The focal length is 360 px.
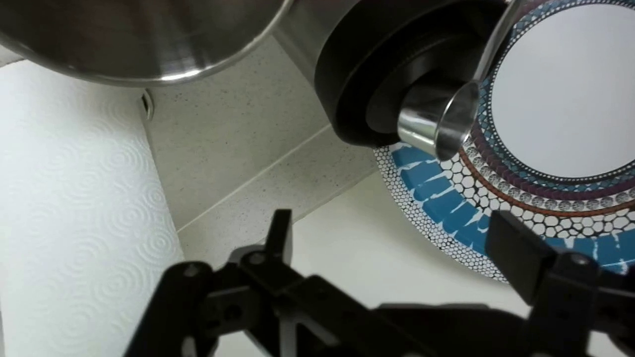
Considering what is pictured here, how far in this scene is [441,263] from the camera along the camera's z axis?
0.477 metres

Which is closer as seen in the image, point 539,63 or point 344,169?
point 539,63

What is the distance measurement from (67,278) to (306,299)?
8.33 inches

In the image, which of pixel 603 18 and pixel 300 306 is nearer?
pixel 300 306

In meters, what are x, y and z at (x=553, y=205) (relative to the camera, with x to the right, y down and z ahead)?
(0.250, 0.028, 0.390)

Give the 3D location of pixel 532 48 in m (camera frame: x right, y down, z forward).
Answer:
(0.212, -0.131, 0.364)

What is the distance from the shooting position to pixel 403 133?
24.0 centimetres

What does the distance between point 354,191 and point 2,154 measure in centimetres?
40.2

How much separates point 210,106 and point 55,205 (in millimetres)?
217

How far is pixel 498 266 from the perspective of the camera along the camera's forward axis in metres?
0.150

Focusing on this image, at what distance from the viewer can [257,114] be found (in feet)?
1.575

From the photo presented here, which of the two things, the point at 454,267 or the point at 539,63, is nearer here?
the point at 539,63

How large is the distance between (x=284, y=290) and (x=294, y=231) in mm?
491

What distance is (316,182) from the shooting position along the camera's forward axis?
0.566m

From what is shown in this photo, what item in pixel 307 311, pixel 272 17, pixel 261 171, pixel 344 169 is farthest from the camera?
pixel 261 171

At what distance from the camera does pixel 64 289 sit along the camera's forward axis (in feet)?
0.740

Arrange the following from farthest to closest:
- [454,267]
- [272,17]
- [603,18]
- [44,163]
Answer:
[454,267], [603,18], [44,163], [272,17]

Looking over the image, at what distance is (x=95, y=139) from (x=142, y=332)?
241 millimetres

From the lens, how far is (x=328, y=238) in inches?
21.73

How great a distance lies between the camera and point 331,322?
0.081 metres

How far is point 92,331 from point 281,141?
0.379 m

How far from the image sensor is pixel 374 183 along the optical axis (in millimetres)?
537

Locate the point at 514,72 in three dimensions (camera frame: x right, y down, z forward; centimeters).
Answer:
(19.8, -11.0, 37.2)
